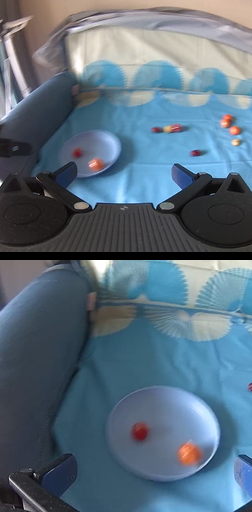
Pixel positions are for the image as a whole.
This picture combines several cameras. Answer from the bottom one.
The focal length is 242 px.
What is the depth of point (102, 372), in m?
0.538
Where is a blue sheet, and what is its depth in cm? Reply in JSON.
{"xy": [229, 441], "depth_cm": 43.7}
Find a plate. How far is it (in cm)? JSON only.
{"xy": [132, 402], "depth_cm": 46.2}
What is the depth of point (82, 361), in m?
0.564
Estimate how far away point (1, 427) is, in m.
0.277
